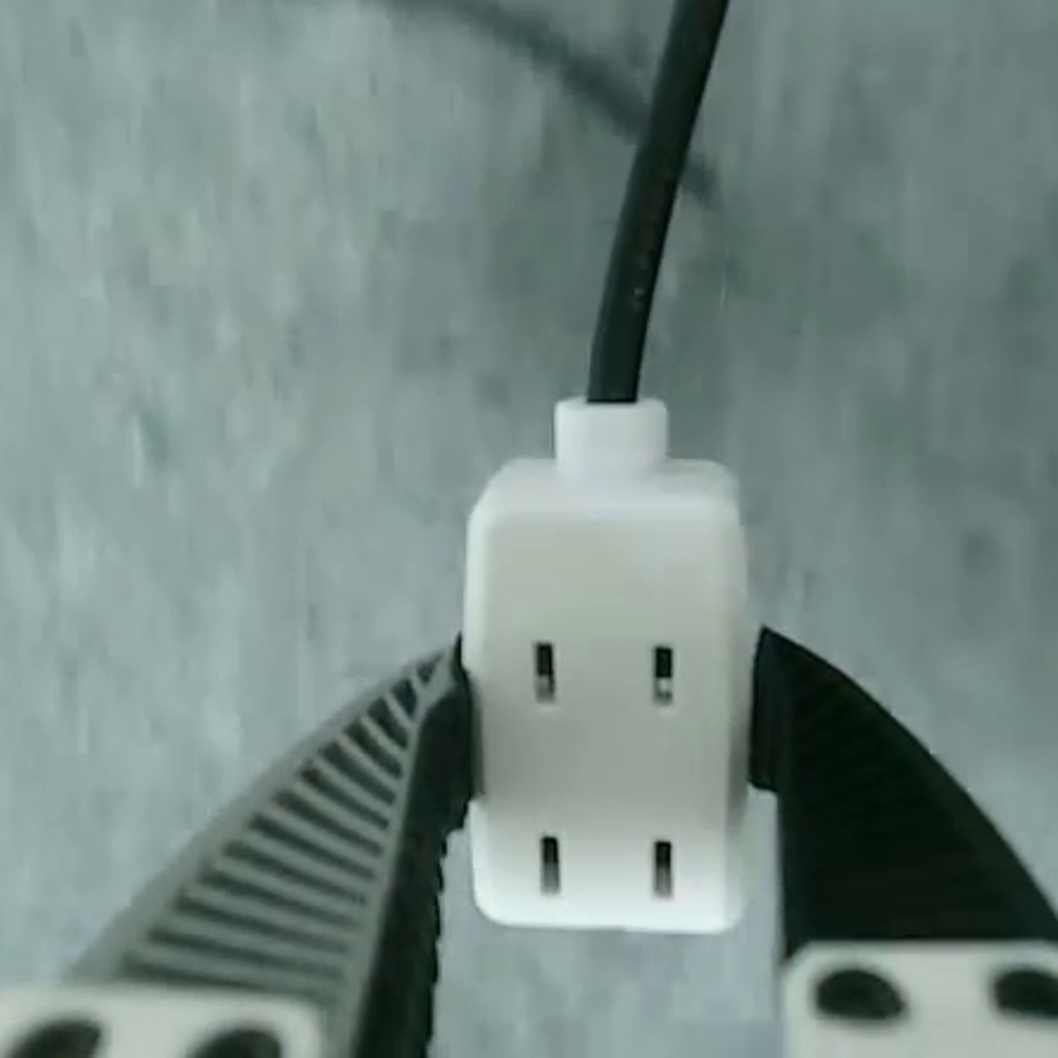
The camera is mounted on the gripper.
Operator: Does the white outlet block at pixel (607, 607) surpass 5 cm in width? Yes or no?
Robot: No
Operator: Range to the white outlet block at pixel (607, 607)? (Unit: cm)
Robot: About 11.4 cm
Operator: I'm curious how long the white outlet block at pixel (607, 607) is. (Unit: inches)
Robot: About 2.3 in
